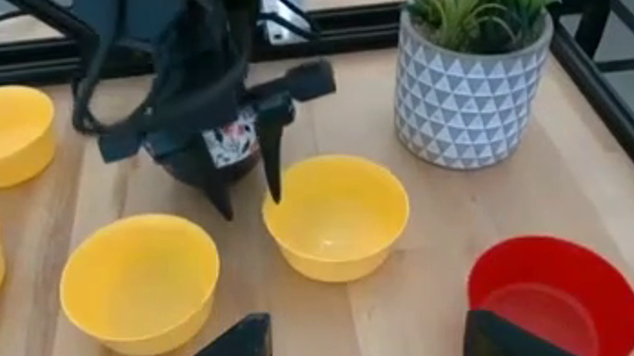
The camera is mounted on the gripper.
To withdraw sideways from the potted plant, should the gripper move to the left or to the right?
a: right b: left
b: left
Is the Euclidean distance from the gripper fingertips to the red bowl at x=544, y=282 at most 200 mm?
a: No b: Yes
a: No
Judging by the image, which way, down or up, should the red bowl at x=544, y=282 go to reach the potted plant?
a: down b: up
b: up
